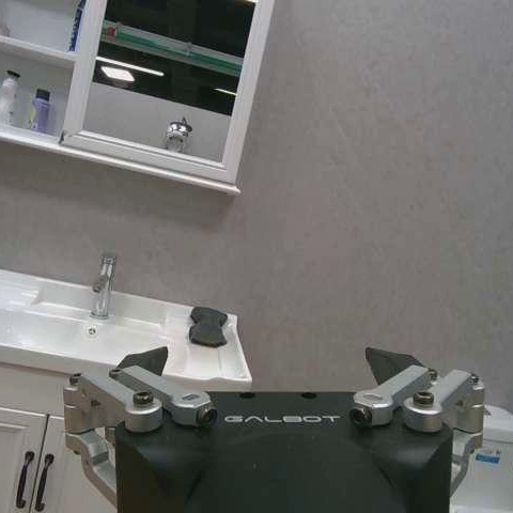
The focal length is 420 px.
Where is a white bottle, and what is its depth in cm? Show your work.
Pixel: (9, 93)
Edges: (3, 123), (11, 71)
Size in the image = sqrt((11 - 3)^2 + (123 - 71)^2) = 53 px
Real size: about 13.9 cm
Depth = focal length * real size / size in the image = 420 * 13.9 / 53 = 110.2 cm
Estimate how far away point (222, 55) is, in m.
1.12
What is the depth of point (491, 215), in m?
1.34
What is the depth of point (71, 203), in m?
1.20
